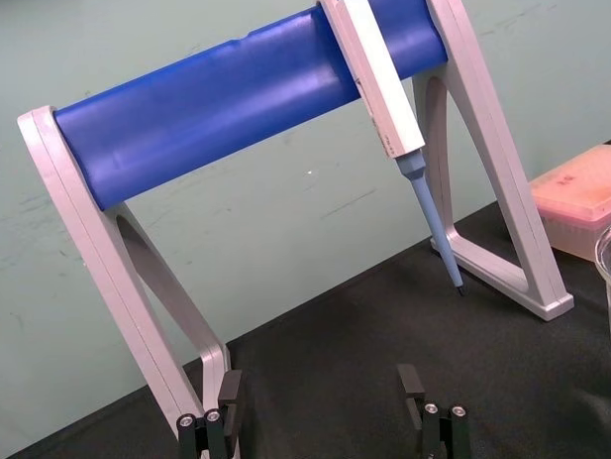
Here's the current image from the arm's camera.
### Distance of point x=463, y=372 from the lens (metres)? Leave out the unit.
0.267

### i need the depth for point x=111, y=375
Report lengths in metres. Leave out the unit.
0.684

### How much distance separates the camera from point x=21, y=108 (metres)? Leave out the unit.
0.557

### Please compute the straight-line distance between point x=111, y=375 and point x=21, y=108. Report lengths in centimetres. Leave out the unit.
45.1

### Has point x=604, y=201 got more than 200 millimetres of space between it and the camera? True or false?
True.

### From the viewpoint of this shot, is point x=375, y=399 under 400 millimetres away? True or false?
True.

